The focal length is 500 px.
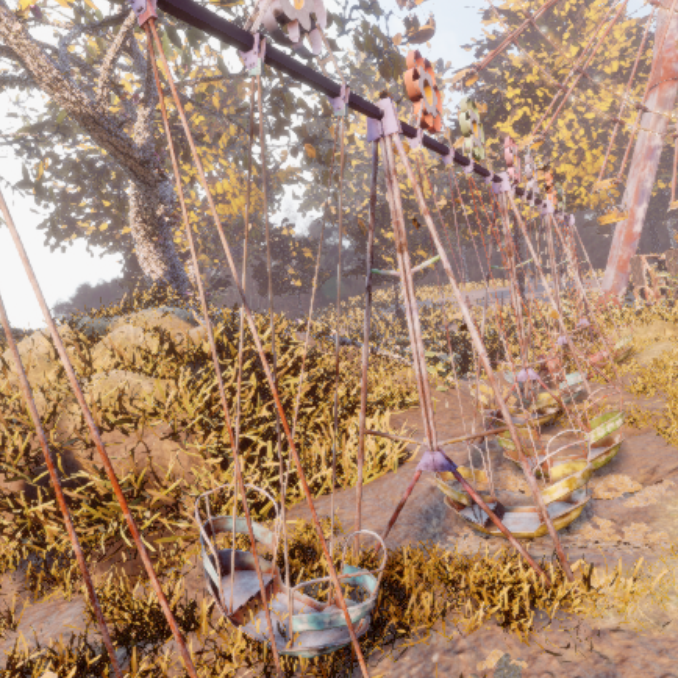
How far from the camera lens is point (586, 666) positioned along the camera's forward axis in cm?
501

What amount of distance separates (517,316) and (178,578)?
28.8ft

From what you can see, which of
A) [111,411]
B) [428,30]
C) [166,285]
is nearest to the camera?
[111,411]

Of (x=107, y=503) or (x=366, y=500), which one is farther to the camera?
(x=366, y=500)

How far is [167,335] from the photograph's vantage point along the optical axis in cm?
1320

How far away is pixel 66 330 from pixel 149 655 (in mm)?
11476

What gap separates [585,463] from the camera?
24.5 ft

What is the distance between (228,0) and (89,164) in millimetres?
16518

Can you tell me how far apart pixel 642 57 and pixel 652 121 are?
29641mm

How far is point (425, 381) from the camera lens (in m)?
6.44

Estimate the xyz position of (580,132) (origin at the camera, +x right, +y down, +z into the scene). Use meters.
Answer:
(27.70, -23.71, 58.77)

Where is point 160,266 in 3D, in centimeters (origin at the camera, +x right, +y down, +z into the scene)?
(-794, -319, 2211)

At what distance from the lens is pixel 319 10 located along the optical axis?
531 cm

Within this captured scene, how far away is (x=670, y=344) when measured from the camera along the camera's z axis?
21663 millimetres

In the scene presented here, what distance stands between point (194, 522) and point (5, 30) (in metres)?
14.2

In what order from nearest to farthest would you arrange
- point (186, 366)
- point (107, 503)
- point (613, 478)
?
point (107, 503) < point (613, 478) < point (186, 366)

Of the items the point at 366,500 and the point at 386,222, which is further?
the point at 386,222

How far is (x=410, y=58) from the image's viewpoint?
24.3ft

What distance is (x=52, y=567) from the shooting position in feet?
28.7

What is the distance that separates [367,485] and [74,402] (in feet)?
21.1

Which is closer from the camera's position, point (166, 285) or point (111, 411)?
point (111, 411)

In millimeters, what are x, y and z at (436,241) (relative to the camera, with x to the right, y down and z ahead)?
(1179, -1177, 6132)

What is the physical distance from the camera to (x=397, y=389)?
674 inches
